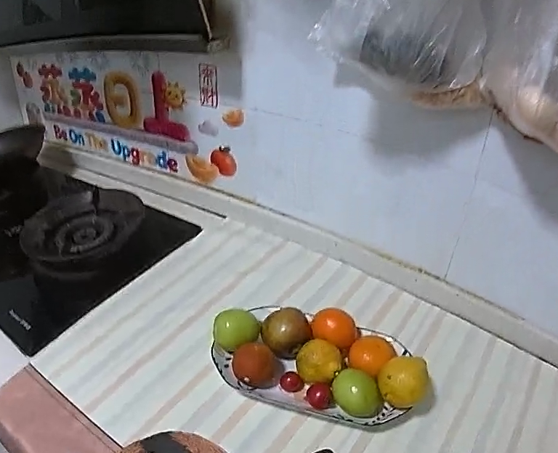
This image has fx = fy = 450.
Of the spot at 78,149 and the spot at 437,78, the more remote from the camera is the spot at 78,149.
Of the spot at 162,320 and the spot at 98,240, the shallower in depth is the spot at 162,320.
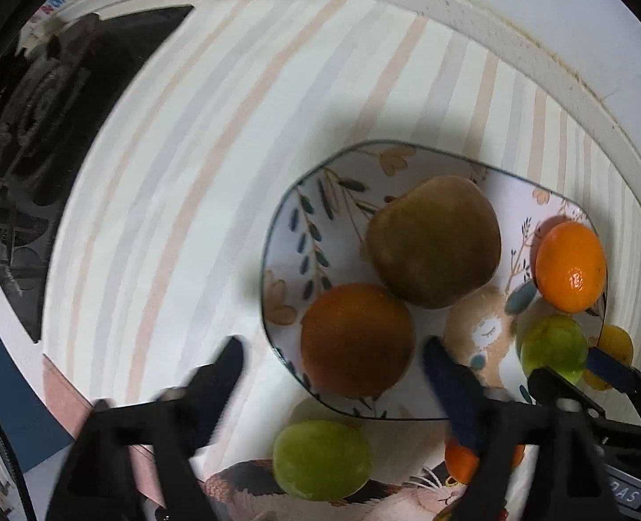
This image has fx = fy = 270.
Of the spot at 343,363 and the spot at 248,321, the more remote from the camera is the spot at 248,321.
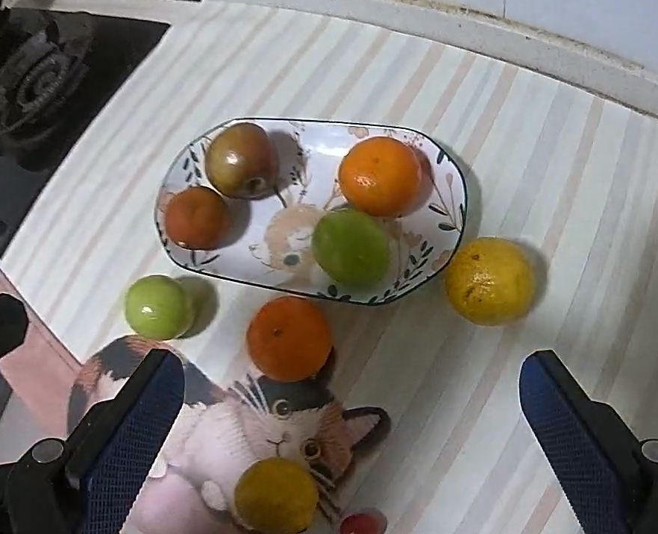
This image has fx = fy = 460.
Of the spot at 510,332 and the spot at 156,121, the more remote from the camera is the spot at 156,121.
